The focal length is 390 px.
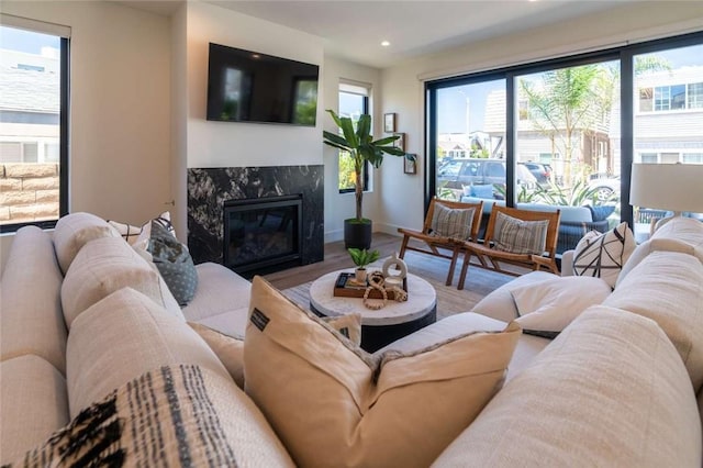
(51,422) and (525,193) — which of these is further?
(525,193)

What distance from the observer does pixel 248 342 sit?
0.75 m

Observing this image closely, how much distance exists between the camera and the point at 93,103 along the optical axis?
343cm

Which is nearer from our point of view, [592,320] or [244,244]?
[592,320]

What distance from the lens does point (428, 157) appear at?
5.70m

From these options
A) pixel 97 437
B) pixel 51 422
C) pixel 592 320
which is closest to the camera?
pixel 97 437

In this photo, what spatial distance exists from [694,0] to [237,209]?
4.45 metres

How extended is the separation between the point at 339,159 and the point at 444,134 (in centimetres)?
155

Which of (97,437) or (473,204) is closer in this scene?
(97,437)

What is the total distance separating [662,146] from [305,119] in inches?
139

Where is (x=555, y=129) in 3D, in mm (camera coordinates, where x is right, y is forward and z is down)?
(2299, 4363, -1184)

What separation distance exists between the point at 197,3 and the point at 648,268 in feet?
12.7

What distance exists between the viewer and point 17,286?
1.24 meters

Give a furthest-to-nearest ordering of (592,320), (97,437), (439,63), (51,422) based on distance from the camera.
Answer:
(439,63) > (592,320) > (51,422) > (97,437)

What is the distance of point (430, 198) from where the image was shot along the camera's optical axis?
576cm

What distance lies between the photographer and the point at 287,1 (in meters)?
3.45

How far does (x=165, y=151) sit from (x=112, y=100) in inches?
24.0

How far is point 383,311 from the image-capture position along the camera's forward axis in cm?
204

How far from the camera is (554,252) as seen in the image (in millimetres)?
3504

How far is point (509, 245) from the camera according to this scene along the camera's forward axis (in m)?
3.76

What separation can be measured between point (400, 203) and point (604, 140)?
284 cm

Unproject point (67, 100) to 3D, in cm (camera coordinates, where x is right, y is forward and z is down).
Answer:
(-247, 336, -116)

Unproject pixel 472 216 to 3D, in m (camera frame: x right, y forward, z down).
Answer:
(1.33, 4.25, -0.19)
